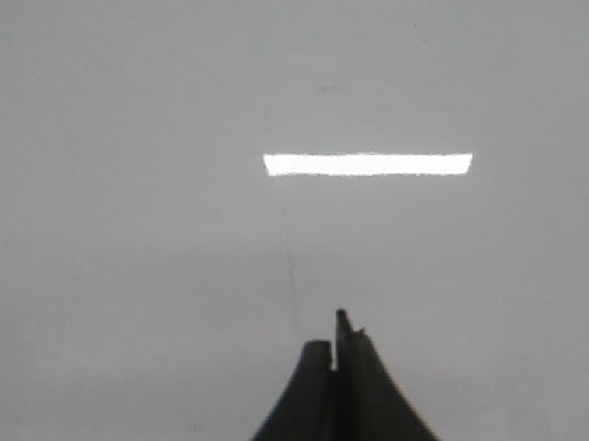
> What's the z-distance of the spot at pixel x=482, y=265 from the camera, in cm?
~31.0 centimeters
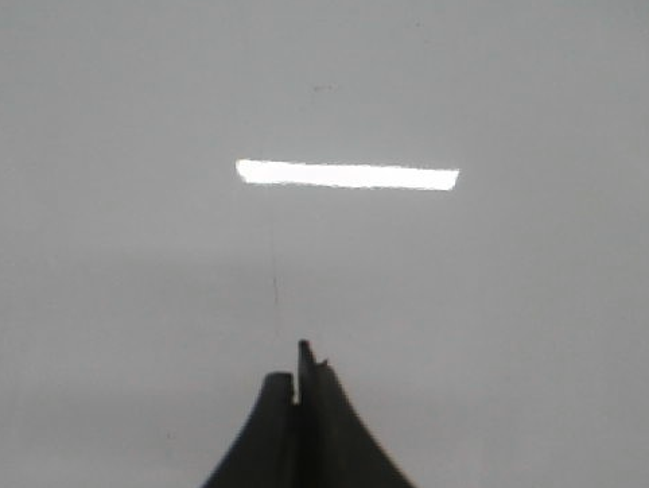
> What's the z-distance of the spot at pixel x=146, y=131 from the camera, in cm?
~30.5 centimeters
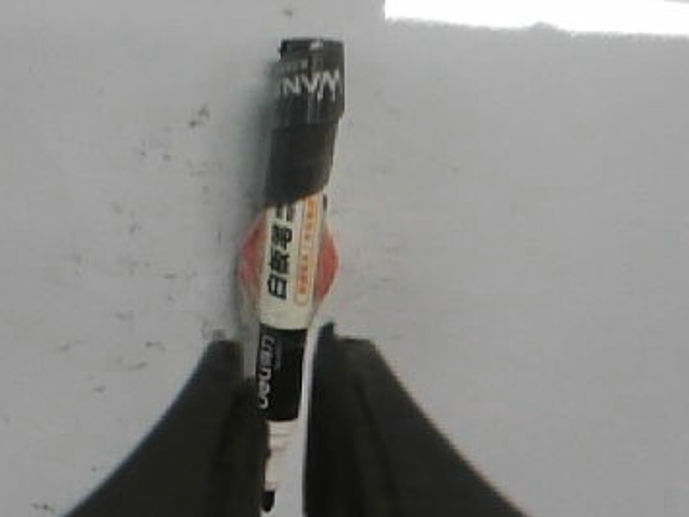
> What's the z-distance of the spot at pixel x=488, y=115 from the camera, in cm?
~29.6 centimeters
